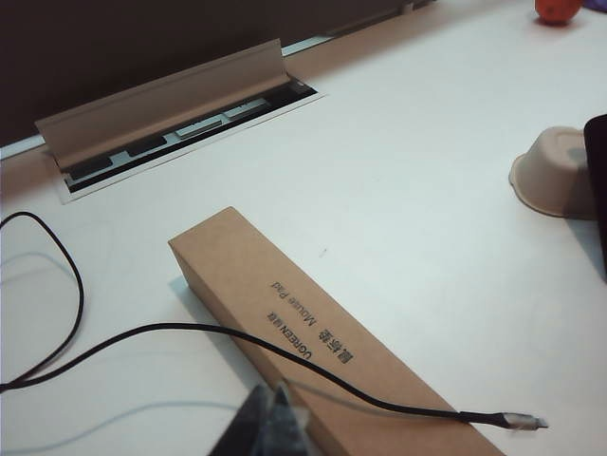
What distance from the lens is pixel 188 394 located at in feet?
1.133

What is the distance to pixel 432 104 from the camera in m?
0.629

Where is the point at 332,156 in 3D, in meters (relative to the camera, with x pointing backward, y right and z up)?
(-0.557, 0.027, 0.094)

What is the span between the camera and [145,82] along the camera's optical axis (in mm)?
649

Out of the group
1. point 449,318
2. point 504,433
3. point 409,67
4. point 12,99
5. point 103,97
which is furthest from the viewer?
point 409,67

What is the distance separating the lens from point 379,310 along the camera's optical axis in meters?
0.386

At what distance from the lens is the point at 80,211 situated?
516 mm

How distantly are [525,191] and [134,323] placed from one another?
42.3cm

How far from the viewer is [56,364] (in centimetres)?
37.4

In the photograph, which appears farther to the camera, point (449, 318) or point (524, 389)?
point (449, 318)

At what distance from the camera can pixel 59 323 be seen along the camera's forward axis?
1.326 ft

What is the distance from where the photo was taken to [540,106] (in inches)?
23.67

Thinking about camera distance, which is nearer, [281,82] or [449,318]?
[449,318]

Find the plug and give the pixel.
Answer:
(526, 418)

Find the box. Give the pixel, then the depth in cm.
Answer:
[314,333], 30.0 cm

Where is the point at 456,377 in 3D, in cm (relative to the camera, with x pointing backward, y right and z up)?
(-33.6, 11.3, -11.5)

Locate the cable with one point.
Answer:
[189,328]

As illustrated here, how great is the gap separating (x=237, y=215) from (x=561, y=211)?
33.3 centimetres

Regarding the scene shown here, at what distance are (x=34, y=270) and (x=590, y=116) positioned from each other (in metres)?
0.701

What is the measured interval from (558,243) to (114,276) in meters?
0.444
